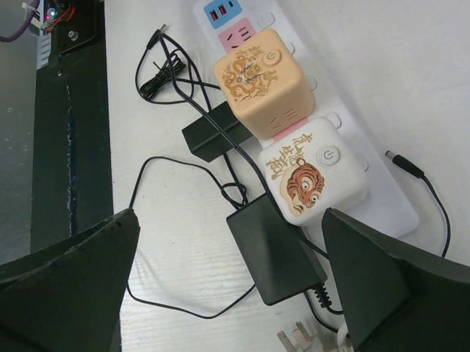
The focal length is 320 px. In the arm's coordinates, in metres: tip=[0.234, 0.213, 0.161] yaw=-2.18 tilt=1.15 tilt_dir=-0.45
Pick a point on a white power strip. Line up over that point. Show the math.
White power strip: pixel (230, 20)
Where the gripper would land: (271, 230)
Gap right in the image ≈ -0.045 m
Gap up in the image ≈ 0.217 m
Image right, in the arm's axes = (cos(yaw), sin(yaw)) = (cos(-2.18), sin(-2.18)) = (-0.572, -0.820)
Image up, in the arm's axes = (-sin(yaw), cos(yaw)) = (0.820, -0.572)
Move = gap right × image right + gap up × image up = -0.045 × (-0.572, -0.820) + 0.217 × (0.820, -0.572) = (0.204, -0.087) m
Target = tip + move = (0.234, 0.213) + (0.204, -0.087) = (0.438, 0.126) m
Length of the move = √(0.204² + (-0.087)²) = 0.222 m
Already lined up (within 0.02 m)? 0.222 ≥ 0.02, so no
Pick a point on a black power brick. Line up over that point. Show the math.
Black power brick: pixel (282, 262)
Where the gripper would land: (271, 230)
Gap right in the image ≈ 0.007 m
Gap up in the image ≈ -0.022 m
Image right, in the arm's axes = (cos(yaw), sin(yaw)) = (cos(-2.18), sin(-2.18)) = (-0.572, -0.820)
Image up, in the arm's axes = (-sin(yaw), cos(yaw)) = (0.820, -0.572)
Move = gap right × image right + gap up × image up = 0.007 × (-0.572, -0.820) + (-0.022) × (0.820, -0.572) = (-0.022, 0.007) m
Target = tip + move = (0.234, 0.213) + (-0.022, 0.007) = (0.212, 0.220) m
Length of the move = √((-0.022)² + 0.007²) = 0.023 m
Already lined up (within 0.02 m)? 0.023 ≥ 0.02, so no
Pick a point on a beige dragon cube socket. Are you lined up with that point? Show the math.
Beige dragon cube socket: pixel (258, 72)
Where the gripper would land: (271, 230)
Gap right in the image ≈ -0.001 m
Gap up in the image ≈ 0.109 m
Image right, in the arm's axes = (cos(yaw), sin(yaw)) = (cos(-2.18), sin(-2.18)) = (-0.572, -0.820)
Image up, in the arm's axes = (-sin(yaw), cos(yaw)) = (0.820, -0.572)
Move = gap right × image right + gap up × image up = -0.001 × (-0.572, -0.820) + 0.109 × (0.820, -0.572) = (0.090, -0.062) m
Target = tip + move = (0.234, 0.213) + (0.090, -0.062) = (0.324, 0.151) m
Length of the move = √(0.090² + (-0.062)²) = 0.109 m
Lined up (within 0.02 m)? 0.109 ≥ 0.02, so no
